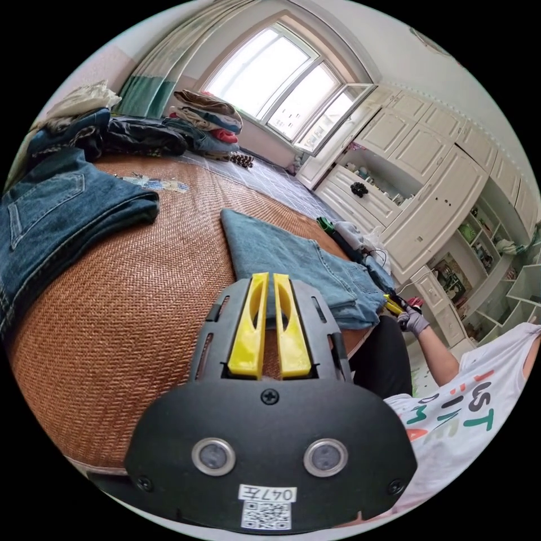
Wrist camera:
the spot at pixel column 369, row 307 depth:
48.5 cm
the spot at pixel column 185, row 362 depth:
13.6 cm
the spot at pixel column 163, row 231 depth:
23.3 cm
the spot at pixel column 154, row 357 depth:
11.8 cm
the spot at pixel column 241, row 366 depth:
6.2 cm
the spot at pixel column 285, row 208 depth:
93.0 cm
